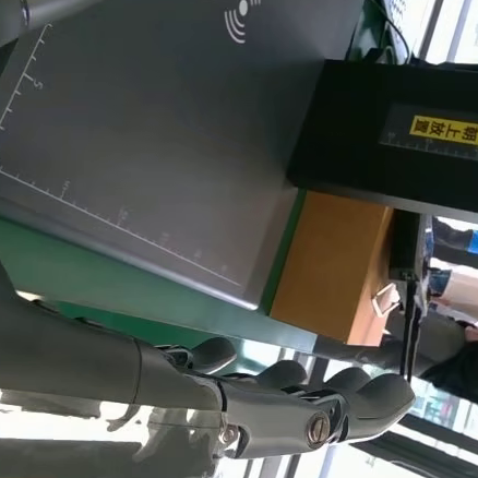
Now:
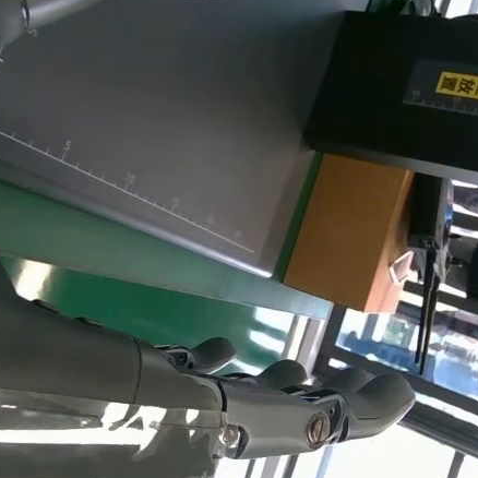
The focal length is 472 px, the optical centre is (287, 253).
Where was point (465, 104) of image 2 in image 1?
[436, 145]
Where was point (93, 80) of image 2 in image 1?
[91, 126]
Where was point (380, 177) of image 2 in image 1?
[361, 213]
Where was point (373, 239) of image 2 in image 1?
[356, 272]
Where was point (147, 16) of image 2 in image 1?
[141, 69]
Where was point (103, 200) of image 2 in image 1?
[97, 235]
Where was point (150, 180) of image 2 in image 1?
[141, 217]
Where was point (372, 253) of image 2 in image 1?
[355, 285]
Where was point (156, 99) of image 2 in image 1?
[148, 143]
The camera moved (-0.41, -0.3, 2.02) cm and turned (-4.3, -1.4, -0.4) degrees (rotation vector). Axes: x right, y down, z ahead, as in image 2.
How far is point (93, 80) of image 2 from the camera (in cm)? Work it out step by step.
In image 1: (91, 126)
Lens distortion: small
Corrected for the turn = (91, 126) rotated by (4.3, 1.4, 0.4) degrees = (101, 87)
Disparity in x = 101 - 93 = 8 px, too small to triangulate
Depth ~ 24.5 cm
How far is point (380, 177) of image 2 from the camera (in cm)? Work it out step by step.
In image 1: (361, 213)
Lens distortion: small
Corrected for the turn = (361, 213) rotated by (4.3, 1.4, 0.4) degrees = (374, 177)
Disparity in x = 374 - 380 = -6 px, too small to triangulate
Depth ~ 56.9 cm
